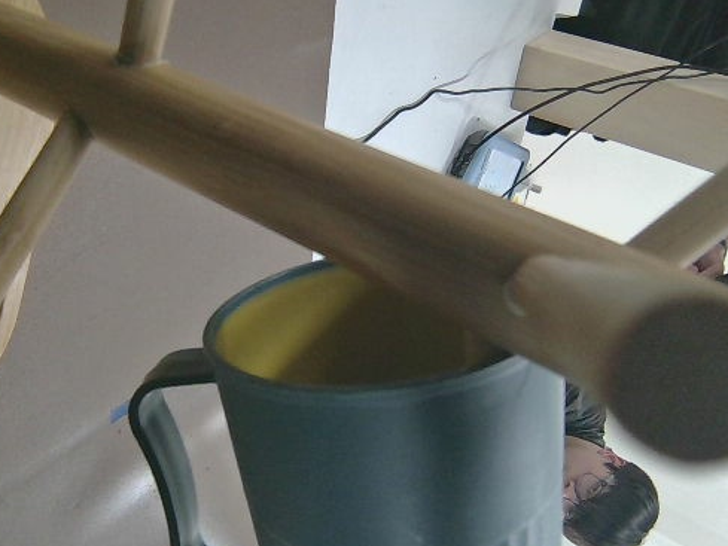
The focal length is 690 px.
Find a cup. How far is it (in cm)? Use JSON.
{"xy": [398, 444], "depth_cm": 12.5}
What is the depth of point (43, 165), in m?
0.163
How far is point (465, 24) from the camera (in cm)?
79.2
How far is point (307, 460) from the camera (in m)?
0.132
